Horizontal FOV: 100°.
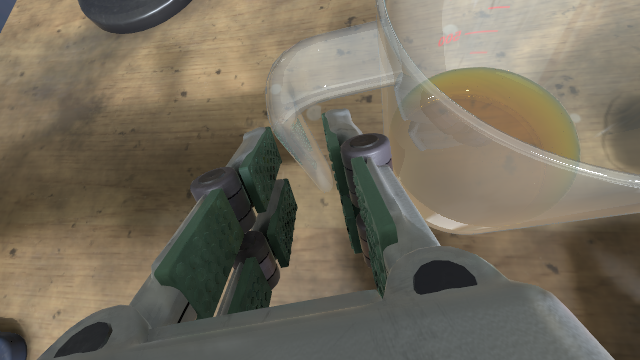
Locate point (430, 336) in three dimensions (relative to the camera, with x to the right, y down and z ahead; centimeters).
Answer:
(1.2, 1.7, 3.0)

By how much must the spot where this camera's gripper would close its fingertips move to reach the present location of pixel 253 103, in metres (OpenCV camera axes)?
(-0.055, -0.071, 0.121)

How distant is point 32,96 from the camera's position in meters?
0.31

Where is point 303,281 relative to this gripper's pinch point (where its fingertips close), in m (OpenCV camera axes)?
(-0.006, 0.072, 0.065)

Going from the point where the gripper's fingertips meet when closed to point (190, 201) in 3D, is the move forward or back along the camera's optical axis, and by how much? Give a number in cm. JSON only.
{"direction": "forward", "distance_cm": 10.2}

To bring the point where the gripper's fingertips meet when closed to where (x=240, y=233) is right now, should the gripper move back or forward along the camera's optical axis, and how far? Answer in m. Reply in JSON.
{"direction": "back", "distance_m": 0.038}

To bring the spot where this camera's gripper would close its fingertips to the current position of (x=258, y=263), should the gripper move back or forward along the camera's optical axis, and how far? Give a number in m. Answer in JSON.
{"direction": "back", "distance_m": 0.028}

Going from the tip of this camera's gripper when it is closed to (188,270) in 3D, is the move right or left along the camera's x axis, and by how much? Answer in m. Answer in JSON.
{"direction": "left", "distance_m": 0.024}

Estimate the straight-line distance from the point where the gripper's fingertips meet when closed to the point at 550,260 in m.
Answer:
0.17

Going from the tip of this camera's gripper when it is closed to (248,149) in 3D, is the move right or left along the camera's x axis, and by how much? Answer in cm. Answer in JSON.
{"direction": "left", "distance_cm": 2.3}

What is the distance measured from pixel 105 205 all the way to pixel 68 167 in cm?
6.8

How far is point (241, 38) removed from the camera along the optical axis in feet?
0.91

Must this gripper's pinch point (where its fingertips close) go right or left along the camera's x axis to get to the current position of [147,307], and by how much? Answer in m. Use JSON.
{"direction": "left", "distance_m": 0.029}

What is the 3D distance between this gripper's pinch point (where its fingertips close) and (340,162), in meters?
0.04

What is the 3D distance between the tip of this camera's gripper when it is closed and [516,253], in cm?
14.8

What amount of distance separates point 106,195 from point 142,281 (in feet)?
0.30

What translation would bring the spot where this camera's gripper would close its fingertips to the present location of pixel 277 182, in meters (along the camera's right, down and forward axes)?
(-0.017, 0.001, 0.014)

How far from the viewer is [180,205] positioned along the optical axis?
23.1cm

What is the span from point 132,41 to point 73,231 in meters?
0.21

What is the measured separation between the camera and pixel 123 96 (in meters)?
0.28
